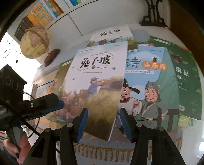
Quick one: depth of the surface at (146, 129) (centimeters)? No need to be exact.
Close to 6 centimeters.
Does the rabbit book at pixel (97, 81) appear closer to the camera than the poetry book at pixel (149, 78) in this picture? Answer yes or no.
no
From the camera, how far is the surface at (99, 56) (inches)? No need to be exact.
Somewhere near 7 inches.
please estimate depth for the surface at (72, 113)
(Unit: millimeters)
It's roughly 145 millimeters from the lens.
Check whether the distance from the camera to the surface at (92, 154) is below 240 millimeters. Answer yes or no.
yes
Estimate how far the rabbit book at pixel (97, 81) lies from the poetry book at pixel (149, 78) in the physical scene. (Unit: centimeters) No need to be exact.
Roughly 10 centimeters in a straight line.
